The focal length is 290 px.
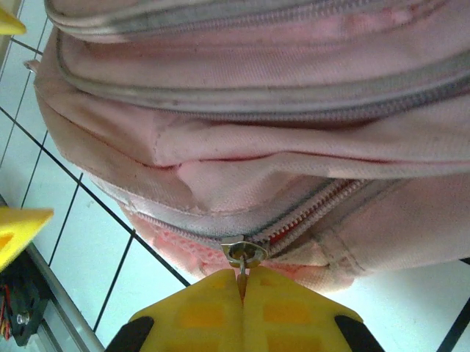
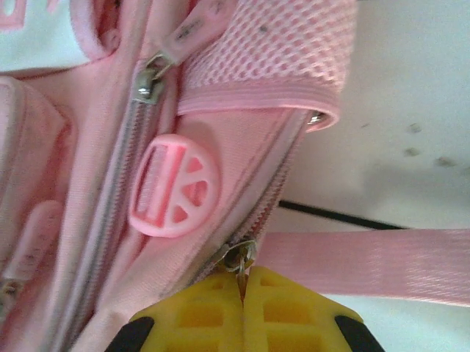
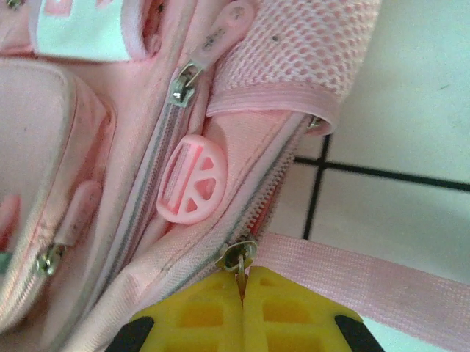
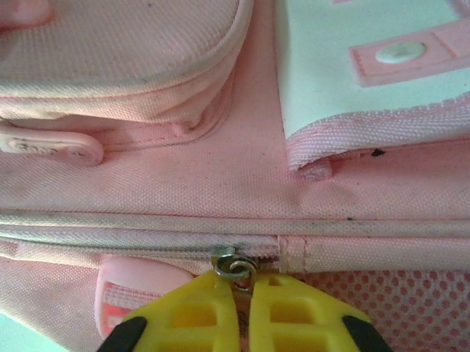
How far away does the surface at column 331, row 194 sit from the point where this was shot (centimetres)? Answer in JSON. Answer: {"value_cm": 8.5}
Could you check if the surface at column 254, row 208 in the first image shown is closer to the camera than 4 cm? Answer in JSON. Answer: {"value": false}
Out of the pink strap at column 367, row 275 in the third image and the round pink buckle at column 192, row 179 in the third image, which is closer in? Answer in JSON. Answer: {"value": "round pink buckle"}
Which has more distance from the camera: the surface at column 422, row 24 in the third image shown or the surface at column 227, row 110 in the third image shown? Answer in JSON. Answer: {"value": "surface at column 422, row 24 in the third image shown"}
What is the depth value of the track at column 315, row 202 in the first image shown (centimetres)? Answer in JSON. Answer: {"value_cm": 8.5}
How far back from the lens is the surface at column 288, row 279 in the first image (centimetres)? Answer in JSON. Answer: {"value_cm": 8.1}
